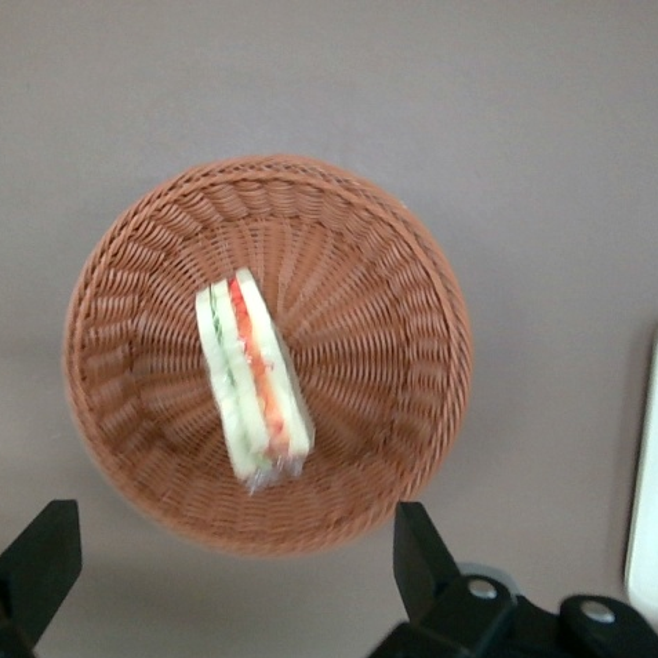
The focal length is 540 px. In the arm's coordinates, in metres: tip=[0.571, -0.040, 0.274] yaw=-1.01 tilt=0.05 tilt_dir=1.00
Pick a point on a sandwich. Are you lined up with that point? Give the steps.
Sandwich: pixel (253, 384)
Where the gripper would land: (265, 387)
Offset right in the image: about -0.008 m
Offset up in the image: about 0.002 m
Image right, in the arm's axes = (cos(yaw), sin(yaw)) = (cos(-1.01), sin(-1.01)) = (0.532, -0.847)
Image up, in the arm's axes = (-sin(yaw), cos(yaw)) = (0.847, 0.532)
Move = offset right * image right + offset up * image up = -0.008 * (0.532, -0.847) + 0.002 * (0.847, 0.532) = (-0.003, 0.008) m
Goal = tip + move = (0.571, -0.040) + (-0.003, 0.008) = (0.568, -0.032) m
Distance to move = sqrt((-0.003)^2 + 0.008^2) = 0.009 m
Lined up (within 0.02 m)? 0.009 < 0.02, so yes
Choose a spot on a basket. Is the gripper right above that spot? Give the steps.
Basket: pixel (388, 297)
Where the gripper would land: (265, 387)
Offset right in the image: about 0.091 m
Offset up in the image: about 0.051 m
Image right, in the arm's axes = (cos(yaw), sin(yaw)) = (cos(-1.01), sin(-1.01)) = (0.532, -0.847)
Image up, in the arm's axes = (-sin(yaw), cos(yaw)) = (0.847, 0.532)
Move = offset right * image right + offset up * image up = 0.091 * (0.532, -0.847) + 0.051 * (0.847, 0.532) = (0.092, -0.050) m
Goal = tip + move = (0.571, -0.040) + (0.092, -0.050) = (0.663, -0.090) m
Distance to move = sqrt(0.092^2 + (-0.050)^2) = 0.105 m
Lined up (within 0.02 m)? 0.105 >= 0.02, so no
